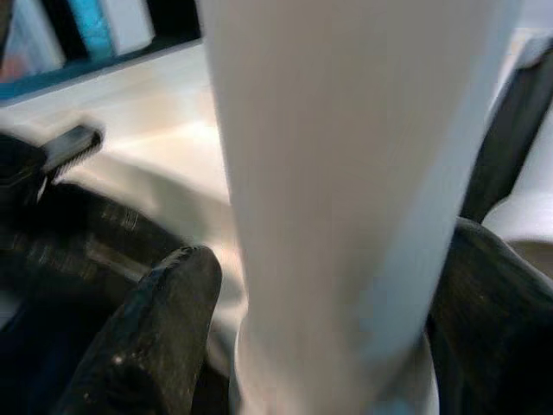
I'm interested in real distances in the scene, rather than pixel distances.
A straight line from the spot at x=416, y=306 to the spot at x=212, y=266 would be 5.0 centimeters long.
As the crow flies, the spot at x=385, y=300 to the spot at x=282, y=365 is 2.6 centimeters.
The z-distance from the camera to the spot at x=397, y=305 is 6.2 centimeters.
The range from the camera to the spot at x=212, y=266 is 9.2 centimeters.
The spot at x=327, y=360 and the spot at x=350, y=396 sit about 1.3 centimeters from each other.
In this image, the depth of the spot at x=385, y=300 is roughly 6.1 centimeters.
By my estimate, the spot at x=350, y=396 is 7.2 centimeters from the camera.
